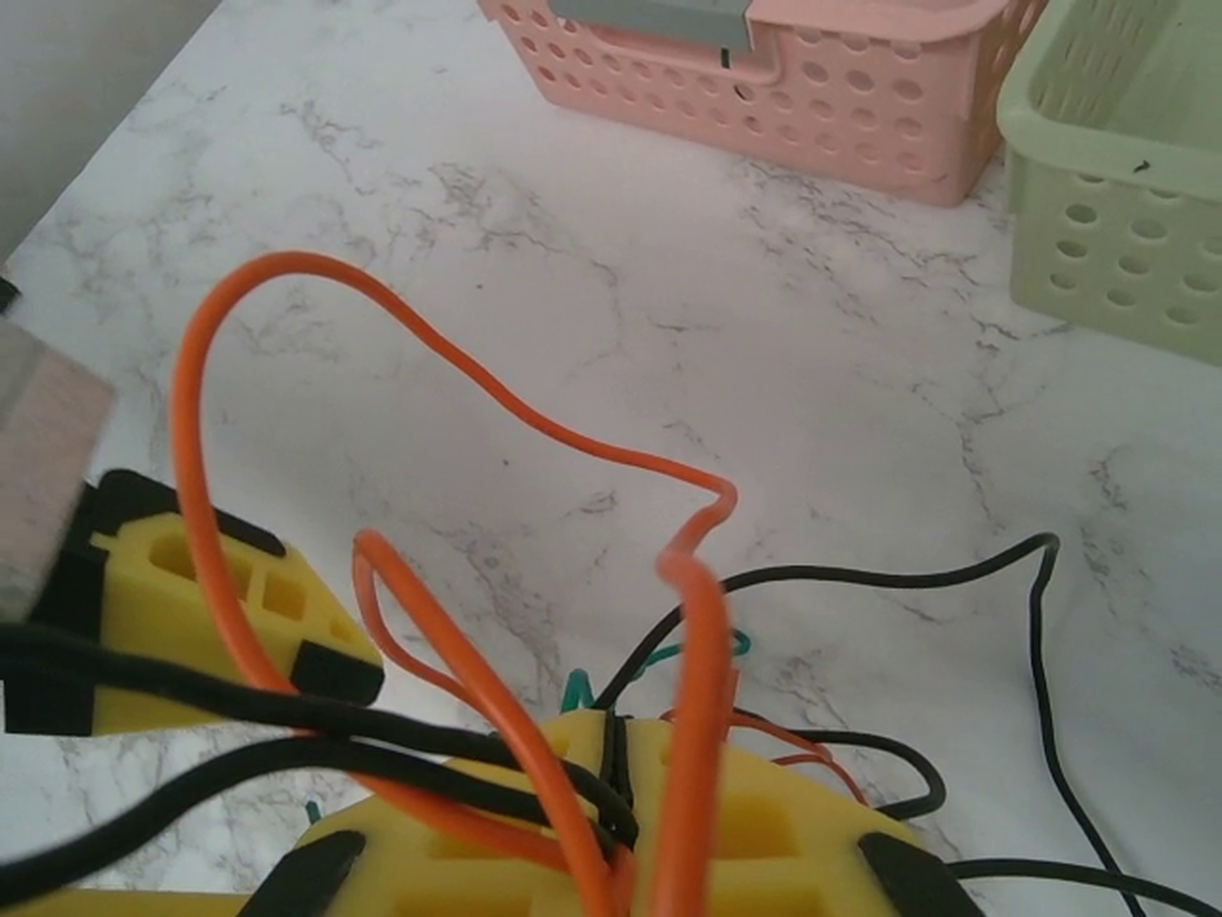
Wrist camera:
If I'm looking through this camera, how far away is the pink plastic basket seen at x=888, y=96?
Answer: 21.7cm
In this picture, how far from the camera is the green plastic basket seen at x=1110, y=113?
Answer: 24.1cm
